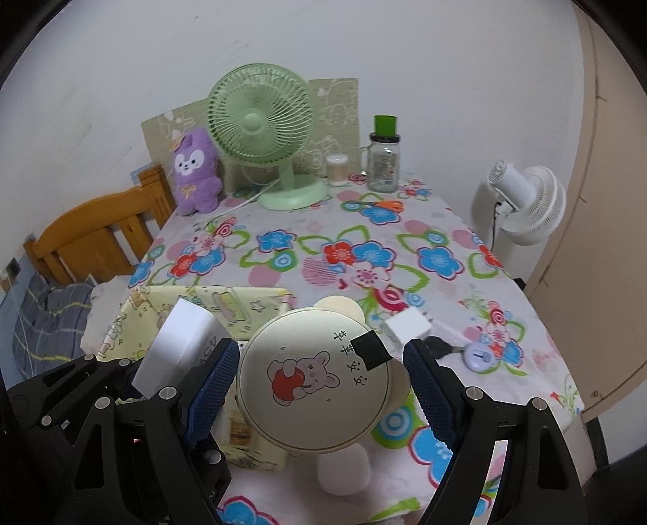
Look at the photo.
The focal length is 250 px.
line length the spot at (241, 358) to the spot at (154, 272) (inches)	16.4
measured distance the spot at (508, 118) to the spot at (455, 360) (inches)	32.8
viewer distance to the spot at (241, 358) (inches)	4.5
dist the spot at (422, 453) to the spot at (456, 467) (inches)	7.7
further back: the spot at (154, 272) or the spot at (422, 453)	spot at (154, 272)
the spot at (456, 467) depth (from camera) (inches)	1.6
depth order the spot at (455, 360) vs the spot at (508, 118) - farther	spot at (508, 118)
depth to the spot at (250, 362) (inches)	4.4
